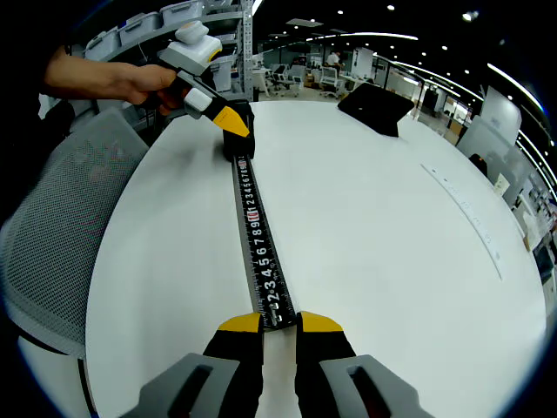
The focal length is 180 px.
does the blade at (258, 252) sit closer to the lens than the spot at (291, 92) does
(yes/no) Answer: Yes
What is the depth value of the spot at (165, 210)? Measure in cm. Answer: I'd estimate 19.2 centimeters.
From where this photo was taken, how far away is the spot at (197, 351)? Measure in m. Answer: About 0.102 meters.
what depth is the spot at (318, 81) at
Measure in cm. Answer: 354.5 centimeters or so.
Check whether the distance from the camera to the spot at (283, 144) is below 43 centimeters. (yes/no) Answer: Yes
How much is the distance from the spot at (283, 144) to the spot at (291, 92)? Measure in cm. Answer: It comes to 416.2 centimeters.
